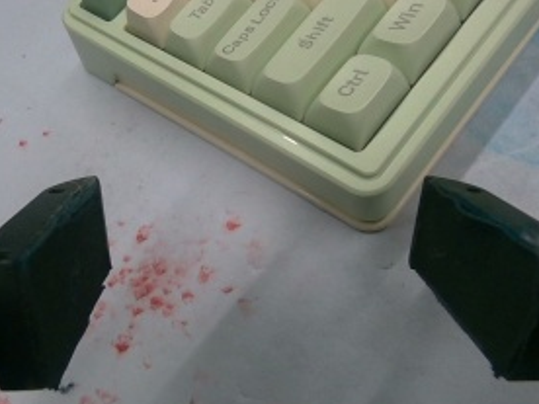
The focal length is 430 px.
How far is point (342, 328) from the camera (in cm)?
11.2
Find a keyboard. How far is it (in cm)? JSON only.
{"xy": [331, 86], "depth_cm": 10.8}
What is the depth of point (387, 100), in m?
0.10
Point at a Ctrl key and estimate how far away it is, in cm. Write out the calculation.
Position in the image: (358, 100)
Edge pixels: (330, 135), (387, 63)
Apparent span = sqrt((387 - 330)^2 + (135 - 63)^2) = 92 px
Physical span: about 2.2 cm
Distance = focal length * physical span / apparent span = 430 * 2.2 / 92 = 10.3 cm
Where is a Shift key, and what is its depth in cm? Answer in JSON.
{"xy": [325, 40], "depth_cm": 11.3}
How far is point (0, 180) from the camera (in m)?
0.18
